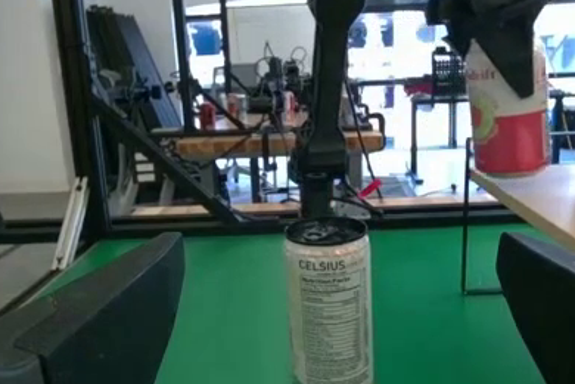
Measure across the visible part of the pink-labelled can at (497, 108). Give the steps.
True size ≈ 6.3 cm
Edge pixels: (471, 108), (546, 108)
Size in pixels = 546 − 471 = 75 px
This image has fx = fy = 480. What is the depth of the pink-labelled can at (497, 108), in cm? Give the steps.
Depth = focal length × true size / size in pixels = 480 × 6.3 / 75 = 40.3 cm
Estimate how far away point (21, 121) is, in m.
3.709
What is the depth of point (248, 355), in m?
0.486
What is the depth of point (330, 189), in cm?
78.4
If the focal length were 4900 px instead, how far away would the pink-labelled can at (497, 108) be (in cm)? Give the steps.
Depth = focal length × true size / size in pixels = 4900 × 6.3 / 75 = 411.6 cm
